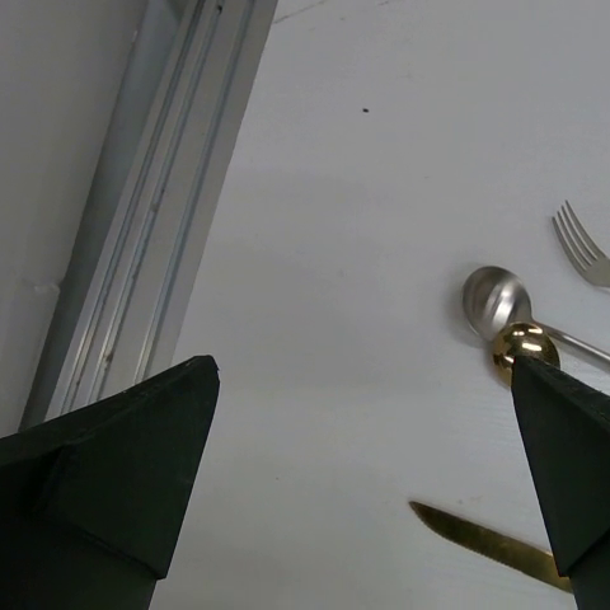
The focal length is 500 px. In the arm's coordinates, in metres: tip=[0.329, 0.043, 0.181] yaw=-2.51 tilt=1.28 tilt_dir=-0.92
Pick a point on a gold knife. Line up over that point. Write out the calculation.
Gold knife: pixel (524, 558)
Going straight down, the gripper lands at: (388, 442)
Gap right in the image ≈ 0.075 m
Gap up in the image ≈ -0.065 m
Image right, in the arm's axes = (cos(yaw), sin(yaw)) = (cos(-2.51), sin(-2.51)) = (-0.807, -0.590)
Image up, in the arm's axes = (-sin(yaw), cos(yaw)) = (0.590, -0.807)
Move = gap right × image right + gap up × image up = 0.075 × (-0.807, -0.590) + (-0.065) × (0.590, -0.807) = (-0.099, 0.008) m
Goal = tip + move = (0.329, 0.043) + (-0.099, 0.008) = (0.230, 0.051) m
Distance to move = √((-0.099)² + 0.008²) = 0.099 m
Lined up already (within 0.02 m)? 0.099 ≥ 0.02, so no
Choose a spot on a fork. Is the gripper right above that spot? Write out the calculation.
Fork: pixel (583, 253)
Going straight down, the gripper lands at: (388, 442)
Gap right in the image ≈ 0.134 m
Gap up in the image ≈ 0.122 m
Image right, in the arm's axes = (cos(yaw), sin(yaw)) = (cos(-2.51), sin(-2.51)) = (-0.807, -0.590)
Image up, in the arm's axes = (-sin(yaw), cos(yaw)) = (0.590, -0.807)
Move = gap right × image right + gap up × image up = 0.134 × (-0.807, -0.590) + 0.122 × (0.590, -0.807) = (-0.036, -0.178) m
Goal = tip + move = (0.329, 0.043) + (-0.036, -0.178) = (0.293, -0.135) m
Distance to move = √((-0.036)² + (-0.178)²) = 0.182 m
Lined up (within 0.02 m)? 0.182 ≥ 0.02, so no
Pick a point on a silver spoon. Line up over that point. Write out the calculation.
Silver spoon: pixel (496, 301)
Going straight down, the gripper lands at: (388, 442)
Gap right in the image ≈ 0.068 m
Gap up in the image ≈ 0.080 m
Image right, in the arm's axes = (cos(yaw), sin(yaw)) = (cos(-2.51), sin(-2.51)) = (-0.807, -0.590)
Image up, in the arm's axes = (-sin(yaw), cos(yaw)) = (0.590, -0.807)
Move = gap right × image right + gap up × image up = 0.068 × (-0.807, -0.590) + 0.080 × (0.590, -0.807) = (-0.008, -0.105) m
Goal = tip + move = (0.329, 0.043) + (-0.008, -0.105) = (0.321, -0.062) m
Distance to move = √((-0.008)² + (-0.105)²) = 0.105 m
Lined up already (within 0.02 m)? 0.105 ≥ 0.02, so no
